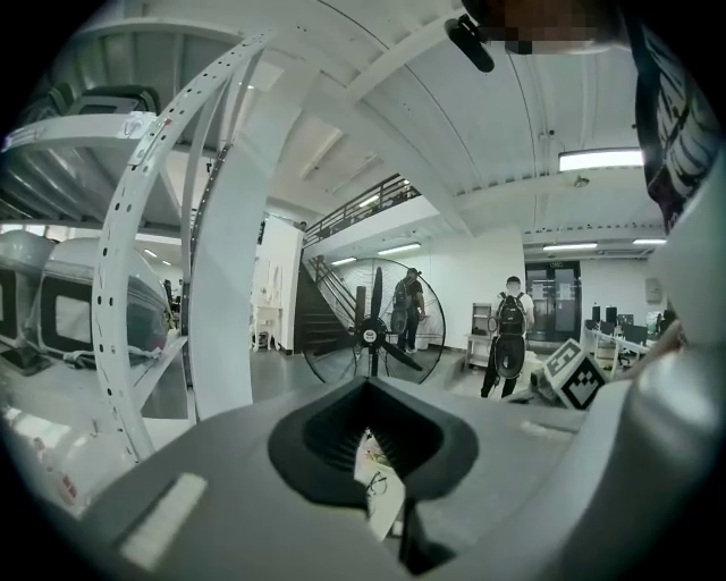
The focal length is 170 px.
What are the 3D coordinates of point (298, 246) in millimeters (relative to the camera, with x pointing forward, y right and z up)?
(2518, -1029, 705)

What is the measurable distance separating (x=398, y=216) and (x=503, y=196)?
5.339ft

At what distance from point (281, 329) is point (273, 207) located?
4675mm

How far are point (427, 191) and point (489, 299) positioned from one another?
2224 millimetres

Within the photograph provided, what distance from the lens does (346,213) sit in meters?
4.129

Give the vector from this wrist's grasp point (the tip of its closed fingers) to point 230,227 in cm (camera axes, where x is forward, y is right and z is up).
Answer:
(41.0, -50.7, 29.4)

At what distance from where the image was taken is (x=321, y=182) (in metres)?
5.467

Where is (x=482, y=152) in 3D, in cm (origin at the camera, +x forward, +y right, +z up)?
(131.0, 125.4, 149.2)

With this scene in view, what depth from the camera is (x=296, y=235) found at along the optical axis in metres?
2.528

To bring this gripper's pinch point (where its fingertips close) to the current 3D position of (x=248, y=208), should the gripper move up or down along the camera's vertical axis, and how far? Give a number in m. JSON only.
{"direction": "up", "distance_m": 0.386}

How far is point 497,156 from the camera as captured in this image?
128.8 cm

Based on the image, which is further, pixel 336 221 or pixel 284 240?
pixel 336 221

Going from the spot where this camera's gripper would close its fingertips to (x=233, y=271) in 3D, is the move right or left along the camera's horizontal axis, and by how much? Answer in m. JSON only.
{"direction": "left", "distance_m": 0.494}

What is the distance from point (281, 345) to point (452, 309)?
10.328ft

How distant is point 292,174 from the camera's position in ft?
16.139

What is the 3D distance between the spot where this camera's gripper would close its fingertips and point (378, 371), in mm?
951

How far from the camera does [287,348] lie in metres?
2.376

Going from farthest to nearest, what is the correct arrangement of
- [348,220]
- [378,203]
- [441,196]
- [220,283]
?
[348,220] > [378,203] > [441,196] > [220,283]

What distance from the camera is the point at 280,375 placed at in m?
1.874

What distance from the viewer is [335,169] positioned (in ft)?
15.880

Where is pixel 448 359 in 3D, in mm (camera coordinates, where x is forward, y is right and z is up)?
(2798, 1504, -1212)

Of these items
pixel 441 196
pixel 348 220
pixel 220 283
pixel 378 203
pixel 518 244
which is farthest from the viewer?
pixel 348 220

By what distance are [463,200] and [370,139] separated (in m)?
1.625

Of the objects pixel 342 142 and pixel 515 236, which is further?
pixel 342 142

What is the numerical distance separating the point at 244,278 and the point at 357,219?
3762mm

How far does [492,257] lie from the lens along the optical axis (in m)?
2.731

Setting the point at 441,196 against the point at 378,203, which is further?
the point at 378,203
